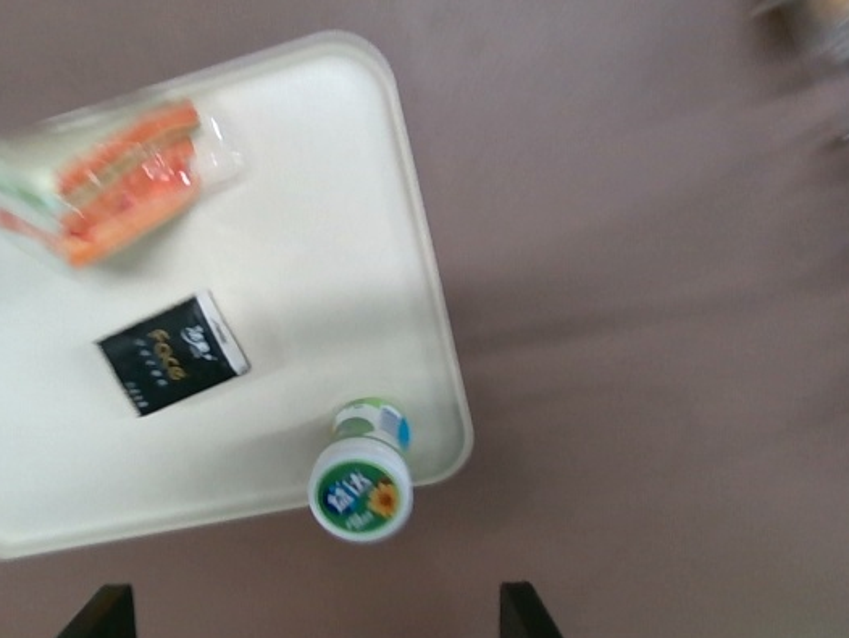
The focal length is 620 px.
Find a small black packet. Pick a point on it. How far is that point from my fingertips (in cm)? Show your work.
Where the fingertips would meet: pixel (323, 589), depth ≈ 15.5 cm
Small black packet: pixel (181, 351), depth ≈ 36.7 cm
Forward = object depth − fingertip depth = 36.7 − 15.5 = 21.2 cm
Right of the fingertips ≈ -9.7 cm
Down from the fingertips ≈ -6.8 cm
Straight-line distance = √(forward² + right² + down²) = √(21.2² + (-9.7)² + (-6.8)²) = 24.3 cm
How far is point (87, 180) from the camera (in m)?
0.281
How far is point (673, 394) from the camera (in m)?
0.379
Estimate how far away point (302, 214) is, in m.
0.364
